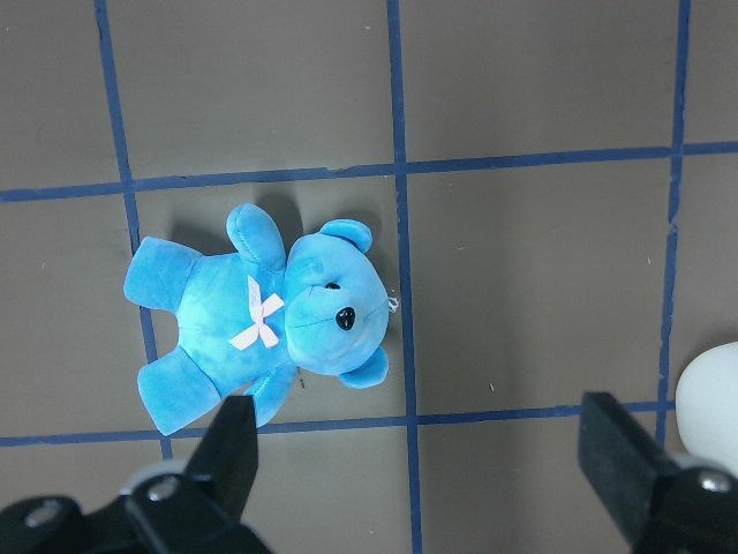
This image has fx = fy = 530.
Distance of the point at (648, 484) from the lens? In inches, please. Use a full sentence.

Looking through the camera, the point at (648, 484) is about 4.4 inches away.

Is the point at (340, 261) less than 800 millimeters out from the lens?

Yes.

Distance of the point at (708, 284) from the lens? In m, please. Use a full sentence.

The point at (708, 284) sits 0.482 meters from the camera.

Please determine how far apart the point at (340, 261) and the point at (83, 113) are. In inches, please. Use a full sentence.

Between the point at (340, 261) and the point at (83, 113), the distance is 10.2 inches.

